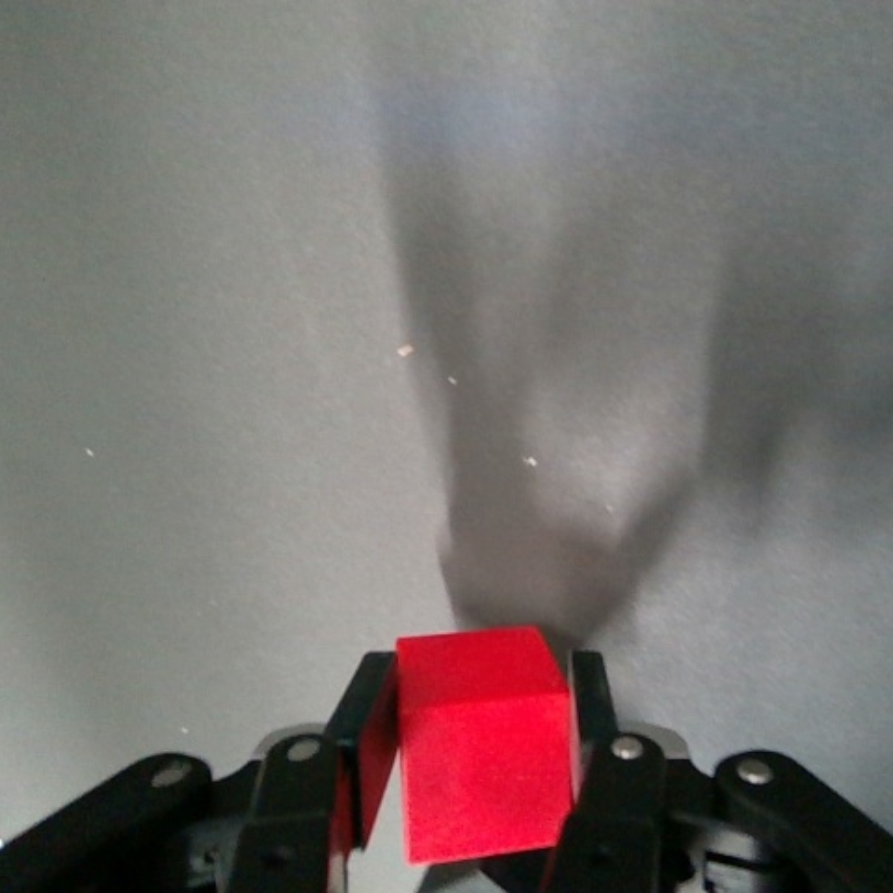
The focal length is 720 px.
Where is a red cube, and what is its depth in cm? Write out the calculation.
Position in the image: (482, 696)
Edge pixels: (479, 631), (492, 854)
Apparent size = √((492 - 479)² + (854 - 631)²) = 223 px
Real size ≈ 4.6 cm
Depth = focal length × real size / apparent size = 720 × 4.6 / 223 = 14.9 cm
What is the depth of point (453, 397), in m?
0.160
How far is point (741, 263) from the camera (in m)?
0.130
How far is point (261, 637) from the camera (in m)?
0.218
